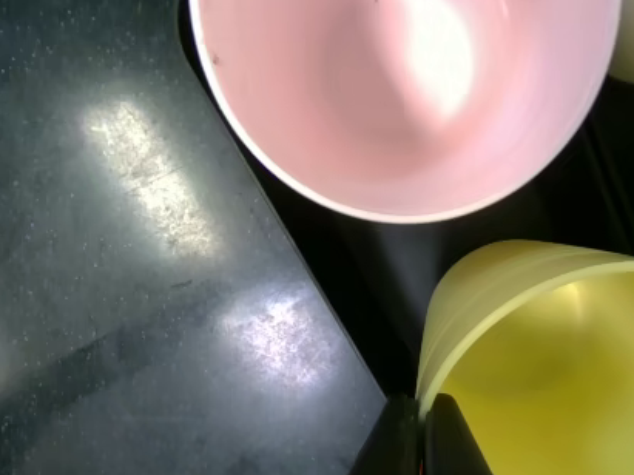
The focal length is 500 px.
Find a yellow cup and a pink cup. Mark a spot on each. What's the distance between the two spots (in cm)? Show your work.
Yellow cup: at (625, 373), depth ~ 14.3 cm
Pink cup: at (406, 101), depth ~ 16.4 cm
Gap across the image ~ 10.6 cm
Depth gap = 16.4 - 14.3 = 2.1 cm
Distance = sqrt(gap across the image**2 + depth gap**2) = sqrt(10.6**2 + 2.1**2) = 10.8 cm
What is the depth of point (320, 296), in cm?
19.0
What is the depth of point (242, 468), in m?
0.21
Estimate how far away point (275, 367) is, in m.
0.20
